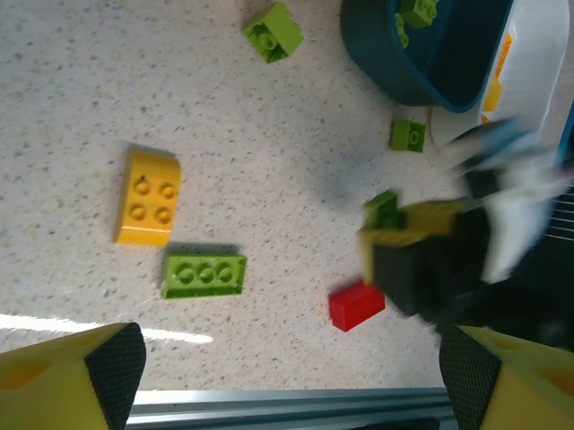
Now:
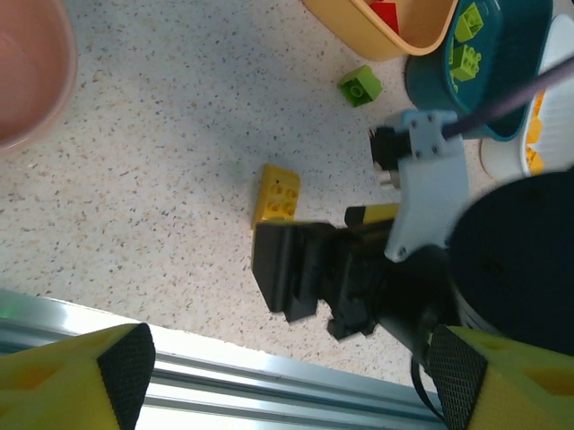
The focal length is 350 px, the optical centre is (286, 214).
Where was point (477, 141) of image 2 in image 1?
[426, 110]
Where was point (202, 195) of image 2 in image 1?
[22, 199]
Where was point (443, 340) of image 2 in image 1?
on the gripper
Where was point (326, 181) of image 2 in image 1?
[228, 166]
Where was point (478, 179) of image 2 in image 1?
[426, 153]
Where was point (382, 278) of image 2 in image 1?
moved
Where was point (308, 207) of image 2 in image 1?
[200, 202]
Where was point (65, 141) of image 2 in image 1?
out of view
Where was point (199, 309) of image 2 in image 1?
hidden
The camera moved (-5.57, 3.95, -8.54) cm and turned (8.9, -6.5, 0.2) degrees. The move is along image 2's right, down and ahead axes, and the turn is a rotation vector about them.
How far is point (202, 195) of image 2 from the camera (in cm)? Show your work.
Same point in image 1: (22, 199)
Lens distortion: small
Without the rotation = (22, 199) rotated by (-8.9, 6.5, -0.2) degrees = (78, 253)
Shift in x = 78 - 202 = -124 px
Pixels from centre = 78 - 286 = -208 px
Depth = (focal length * move right - pixels from centre * move ahead) / shift = (350 * (-5.57) - (-208) * (-8.54)) / (-124) = (-1949.5 - 1776.32) / (-124) = -3725.82 / (-124) = 30.0 cm
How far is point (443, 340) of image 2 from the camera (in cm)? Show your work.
Same point in image 1: it moves with the camera, so can't triangulate
Depth by eye: about 8.6 cm
